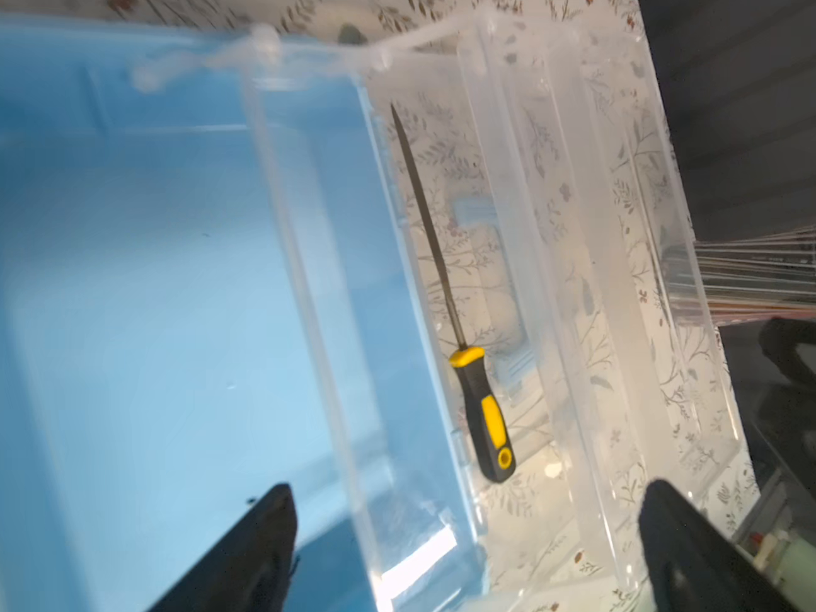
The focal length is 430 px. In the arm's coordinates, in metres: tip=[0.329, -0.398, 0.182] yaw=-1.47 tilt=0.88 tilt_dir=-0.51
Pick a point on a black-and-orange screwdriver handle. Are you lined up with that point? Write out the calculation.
Black-and-orange screwdriver handle: at (487, 425)
Spot straight below the gripper: (286, 425)
Error right in the image ≈ 0.068 m
Error up in the image ≈ 0.004 m
Image right, in the arm's axes = (cos(yaw), sin(yaw)) = (cos(-1.47), sin(-1.47)) = (0.101, -0.995)
Image up, in the arm's axes = (-sin(yaw), cos(yaw)) = (0.995, 0.101)
Move = error right × image right + error up × image up = 0.068 × (0.101, -0.995) + 0.004 × (0.995, 0.101) = (0.011, -0.067) m
Goal = tip + move = (0.329, -0.398) + (0.011, -0.067) = (0.340, -0.465) m
Length of the move = √(0.011² + (-0.067)²) = 0.068 m
Lined up (within 0.02 m)? 0.068 ≥ 0.02, so no
